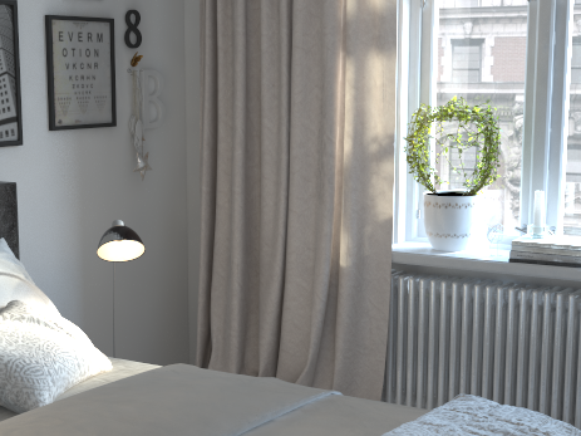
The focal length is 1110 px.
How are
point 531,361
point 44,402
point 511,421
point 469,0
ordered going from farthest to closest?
point 469,0 > point 531,361 > point 44,402 > point 511,421

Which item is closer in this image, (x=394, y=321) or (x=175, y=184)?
(x=394, y=321)

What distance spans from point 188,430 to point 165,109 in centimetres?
230

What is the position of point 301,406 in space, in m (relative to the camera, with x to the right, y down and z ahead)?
(0.03, 0.50, 2.94)

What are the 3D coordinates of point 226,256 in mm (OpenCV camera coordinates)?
(-256, 156, 4428)

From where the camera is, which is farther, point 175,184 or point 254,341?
point 175,184

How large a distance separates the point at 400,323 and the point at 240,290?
0.64m

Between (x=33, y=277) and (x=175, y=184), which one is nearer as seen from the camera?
(x=33, y=277)

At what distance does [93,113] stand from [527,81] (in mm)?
1635

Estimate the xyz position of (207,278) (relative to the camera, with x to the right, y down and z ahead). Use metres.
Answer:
(-0.33, 0.24, 4.48)

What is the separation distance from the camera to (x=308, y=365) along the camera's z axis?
166 inches

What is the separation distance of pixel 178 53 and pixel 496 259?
165cm

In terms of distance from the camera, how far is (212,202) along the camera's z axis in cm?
448

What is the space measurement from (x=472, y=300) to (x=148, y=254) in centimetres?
139

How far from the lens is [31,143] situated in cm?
402

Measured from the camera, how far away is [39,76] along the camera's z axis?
4.04 meters

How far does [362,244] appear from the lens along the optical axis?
4174 mm

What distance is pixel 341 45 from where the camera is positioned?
415 centimetres

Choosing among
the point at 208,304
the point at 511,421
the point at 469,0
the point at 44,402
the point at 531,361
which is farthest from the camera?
the point at 208,304

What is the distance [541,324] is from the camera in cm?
401

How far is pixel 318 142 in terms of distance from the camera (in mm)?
4216

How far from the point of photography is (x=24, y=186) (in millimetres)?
4006

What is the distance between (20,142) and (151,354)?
3.93 ft
